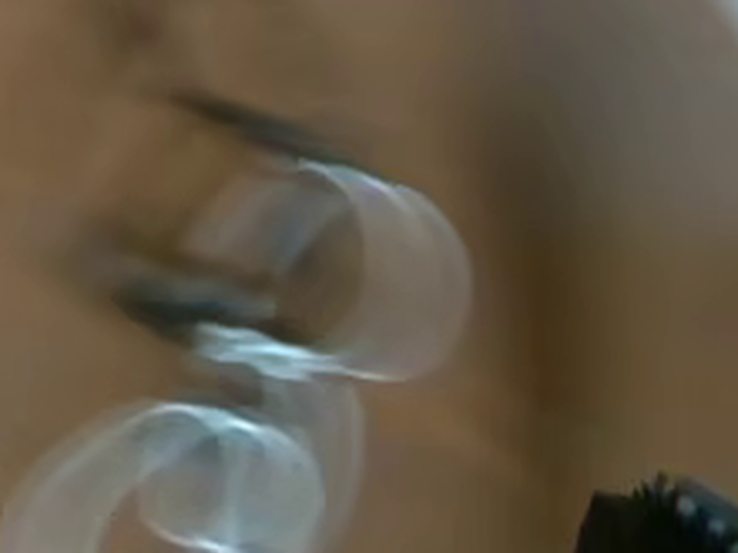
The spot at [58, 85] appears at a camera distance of 0.36 meters.
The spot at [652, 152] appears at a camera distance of 0.71 meters.
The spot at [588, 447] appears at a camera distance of 0.71 meters.
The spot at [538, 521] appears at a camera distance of 0.67 meters.
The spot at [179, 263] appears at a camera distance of 0.42 meters.
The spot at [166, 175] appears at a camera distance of 0.41 meters.
